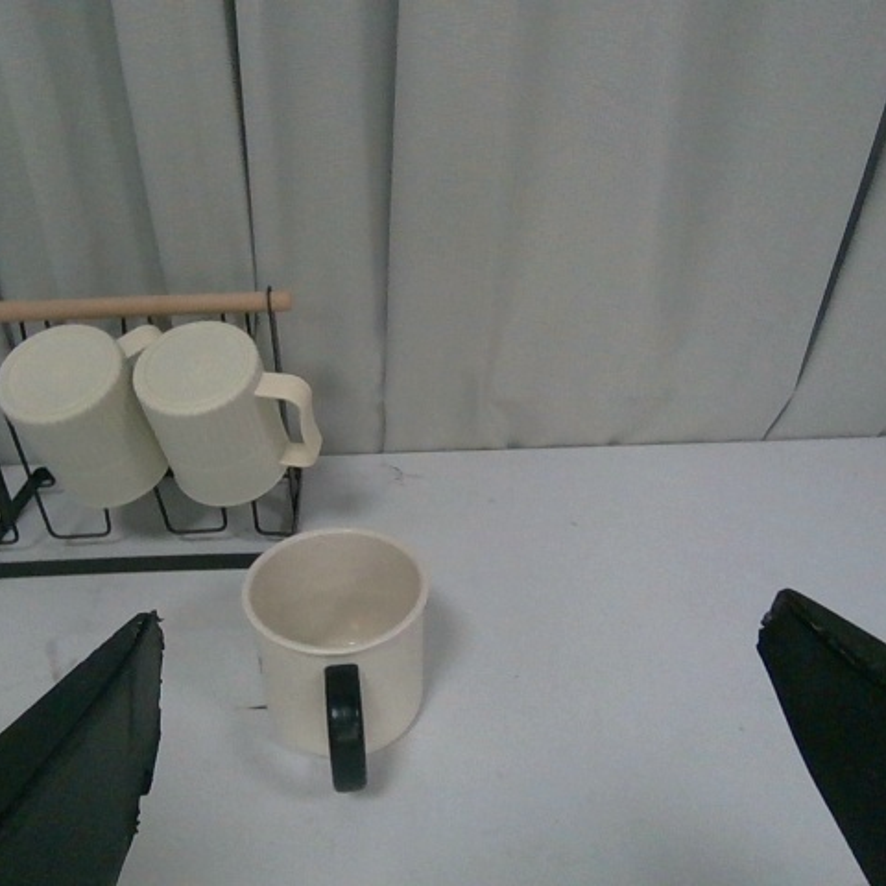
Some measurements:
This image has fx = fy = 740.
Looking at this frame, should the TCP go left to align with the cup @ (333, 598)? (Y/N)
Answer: Y.
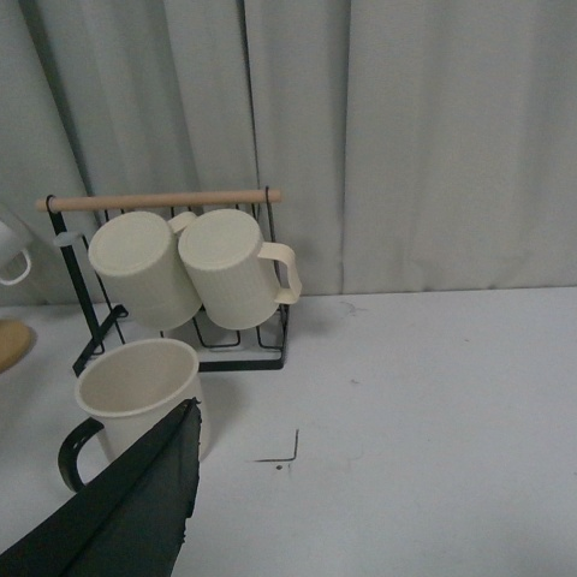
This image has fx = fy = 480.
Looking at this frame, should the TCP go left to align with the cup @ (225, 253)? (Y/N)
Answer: Y.
